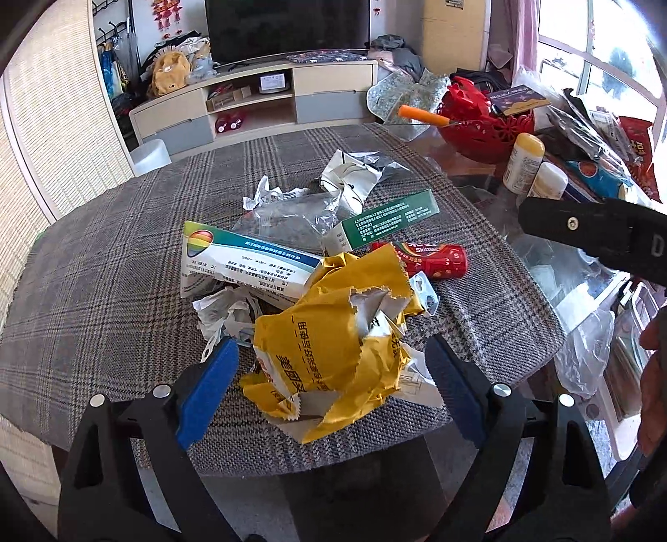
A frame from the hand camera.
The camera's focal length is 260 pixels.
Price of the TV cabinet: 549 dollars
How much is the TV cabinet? 549 dollars
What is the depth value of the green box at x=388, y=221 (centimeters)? About 19.9cm
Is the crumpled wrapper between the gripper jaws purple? No, the crumpled wrapper between the jaws is yellow.
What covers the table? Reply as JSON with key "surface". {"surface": "grey checked cloth"}
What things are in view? There is a torn yellow wrapper, a red can, a green and white box, silver wrappers, a red basket, white bottles and a TV on a cabinet.
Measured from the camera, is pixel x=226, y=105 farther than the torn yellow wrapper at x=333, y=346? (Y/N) Y
